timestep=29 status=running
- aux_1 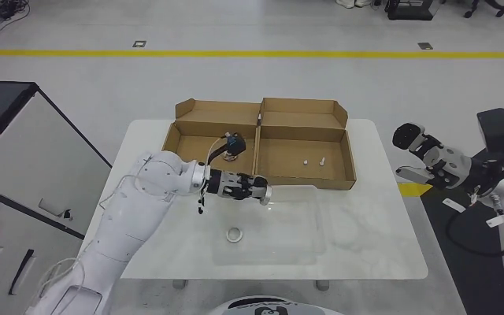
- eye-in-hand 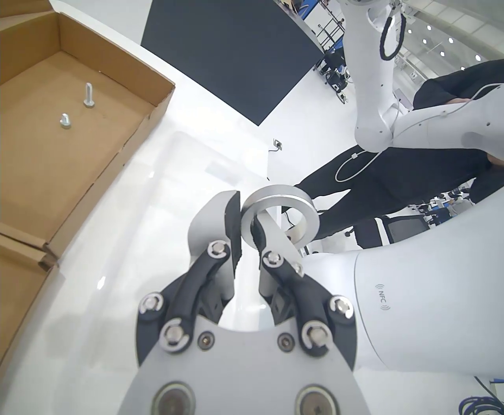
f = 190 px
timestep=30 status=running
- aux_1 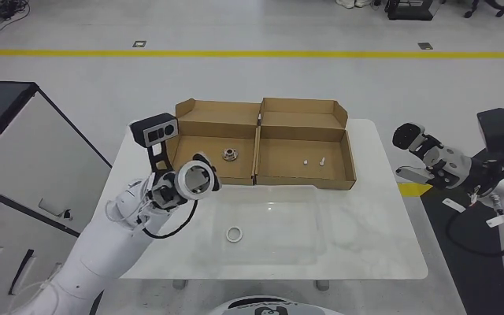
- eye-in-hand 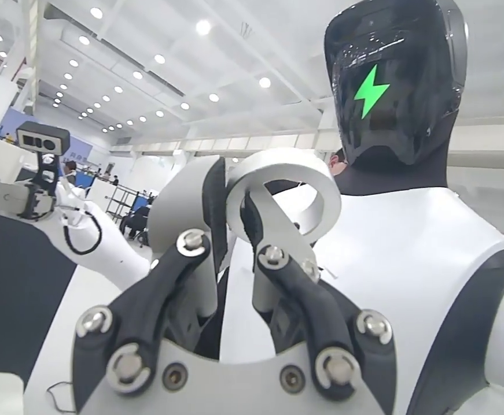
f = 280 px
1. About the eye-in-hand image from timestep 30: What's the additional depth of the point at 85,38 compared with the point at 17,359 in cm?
563.1 cm
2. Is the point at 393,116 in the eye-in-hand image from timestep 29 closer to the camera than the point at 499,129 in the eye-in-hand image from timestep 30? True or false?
true
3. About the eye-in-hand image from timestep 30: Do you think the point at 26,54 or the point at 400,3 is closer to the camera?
the point at 400,3
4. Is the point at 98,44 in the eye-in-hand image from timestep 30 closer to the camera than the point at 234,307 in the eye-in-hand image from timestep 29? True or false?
false
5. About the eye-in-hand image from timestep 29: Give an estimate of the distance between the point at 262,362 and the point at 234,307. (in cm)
26.9 cm
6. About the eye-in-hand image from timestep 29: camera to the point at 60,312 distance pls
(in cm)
18.3 cm
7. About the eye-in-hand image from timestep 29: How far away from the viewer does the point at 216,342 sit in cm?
5.8 cm
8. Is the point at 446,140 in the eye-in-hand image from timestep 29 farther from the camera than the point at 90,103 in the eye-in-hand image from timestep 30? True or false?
false
